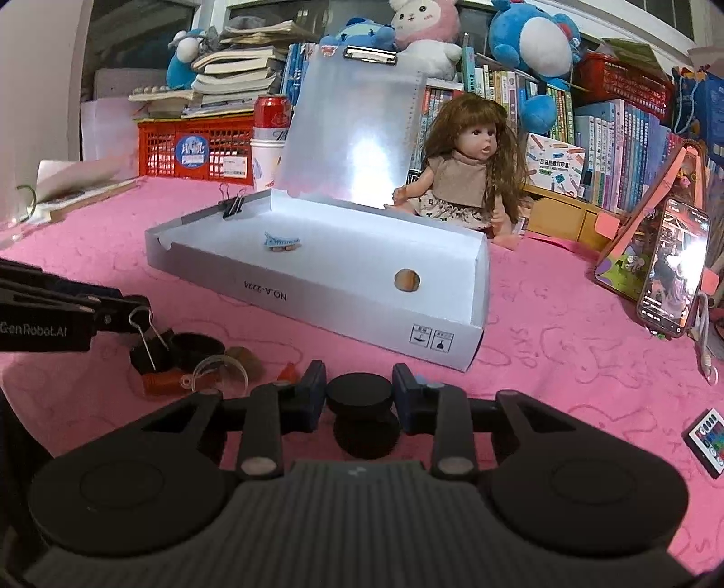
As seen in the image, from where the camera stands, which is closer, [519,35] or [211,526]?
[211,526]

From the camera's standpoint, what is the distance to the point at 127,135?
0.624 meters

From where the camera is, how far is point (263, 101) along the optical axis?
20.00 inches

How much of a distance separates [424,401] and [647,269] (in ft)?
1.508

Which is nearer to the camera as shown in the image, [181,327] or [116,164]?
[181,327]

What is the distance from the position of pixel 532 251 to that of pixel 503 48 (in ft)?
1.301

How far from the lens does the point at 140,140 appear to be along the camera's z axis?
0.663 m

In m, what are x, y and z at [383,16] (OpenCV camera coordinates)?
(0.065, -0.692, 0.652)

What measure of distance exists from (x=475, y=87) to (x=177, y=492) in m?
0.698

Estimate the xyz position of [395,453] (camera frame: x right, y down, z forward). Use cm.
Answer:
(1.8, 7.8, 14.5)

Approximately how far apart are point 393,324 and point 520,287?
0.213 m

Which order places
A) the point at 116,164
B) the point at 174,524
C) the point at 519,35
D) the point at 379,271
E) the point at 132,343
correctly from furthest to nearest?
the point at 116,164 → the point at 519,35 → the point at 379,271 → the point at 132,343 → the point at 174,524

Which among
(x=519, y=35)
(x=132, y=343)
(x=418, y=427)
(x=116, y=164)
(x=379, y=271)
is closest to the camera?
(x=418, y=427)

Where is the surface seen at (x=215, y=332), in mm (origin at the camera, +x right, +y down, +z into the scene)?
(-99, 31, 219)

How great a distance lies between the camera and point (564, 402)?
19.2 cm

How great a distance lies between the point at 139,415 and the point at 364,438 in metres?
0.122

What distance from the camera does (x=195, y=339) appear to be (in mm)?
185

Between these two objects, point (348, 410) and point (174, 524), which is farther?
point (348, 410)

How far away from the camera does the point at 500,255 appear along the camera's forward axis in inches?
17.29

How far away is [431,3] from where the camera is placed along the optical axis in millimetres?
513

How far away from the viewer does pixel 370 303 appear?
21.4 centimetres

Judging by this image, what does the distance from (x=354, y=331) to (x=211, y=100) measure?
0.632 m

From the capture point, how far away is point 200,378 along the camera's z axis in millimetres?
165
